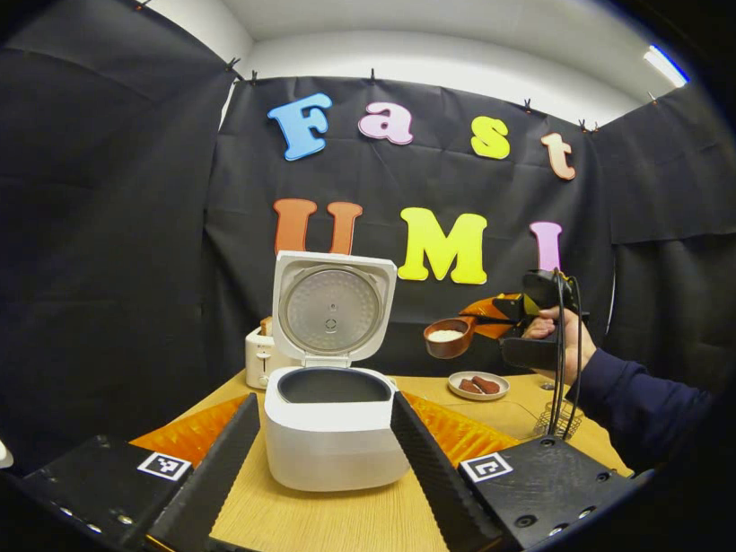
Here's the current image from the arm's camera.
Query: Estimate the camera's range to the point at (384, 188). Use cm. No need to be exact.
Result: 97
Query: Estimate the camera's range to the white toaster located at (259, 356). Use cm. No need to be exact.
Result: 61
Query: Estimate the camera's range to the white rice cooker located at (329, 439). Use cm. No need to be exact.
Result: 27
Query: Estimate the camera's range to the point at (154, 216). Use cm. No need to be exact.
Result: 66
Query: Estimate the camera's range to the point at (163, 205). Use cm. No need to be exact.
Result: 68
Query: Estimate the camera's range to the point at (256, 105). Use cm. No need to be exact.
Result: 92
